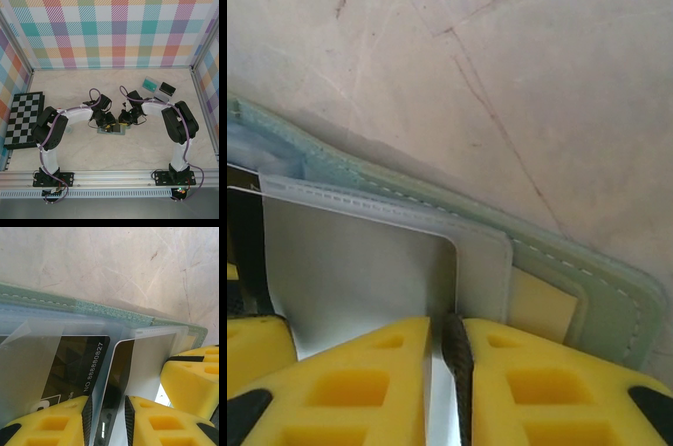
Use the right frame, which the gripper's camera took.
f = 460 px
The end effector reaches the holder @ (593,288) with its fingertips after moving 2.3 centimetres to the right, 2.2 centimetres up and 1.0 centimetres back.
To face the pale yellow card @ (540,303) head-on, the hand should translate 1.6 centimetres to the right and 1.6 centimetres up.
